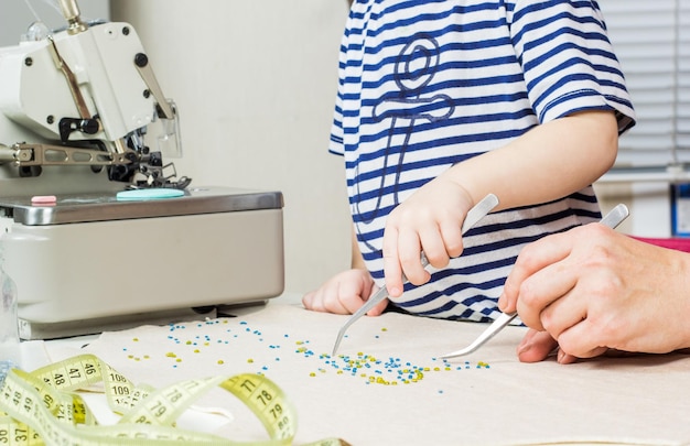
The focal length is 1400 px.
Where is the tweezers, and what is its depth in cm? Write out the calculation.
Position in the image: (510, 316)
Endpoints: (442, 358), (627, 208)
Apparent span = sqrt((627 - 442)**2 + (358 - 208)**2) = 238 px
Real span ~ 14.0 cm
Distance = focal length * real span / apparent span = 1400 * 14.0 / 238 = 82.4 cm
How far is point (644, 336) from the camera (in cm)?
78.5
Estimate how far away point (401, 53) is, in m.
1.000
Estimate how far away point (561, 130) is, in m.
0.869
